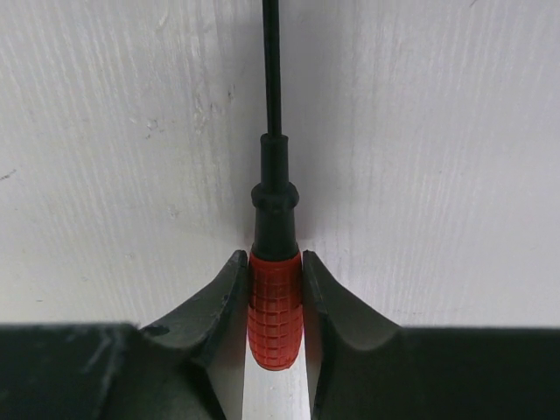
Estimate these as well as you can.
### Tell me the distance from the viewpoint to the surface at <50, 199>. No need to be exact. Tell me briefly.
It's roughly 15 cm from the lens.

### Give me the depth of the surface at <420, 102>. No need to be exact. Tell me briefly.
Maybe 13 cm.

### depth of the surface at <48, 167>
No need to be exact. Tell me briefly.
Approximately 14 cm.

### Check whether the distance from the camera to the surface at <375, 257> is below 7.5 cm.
nope

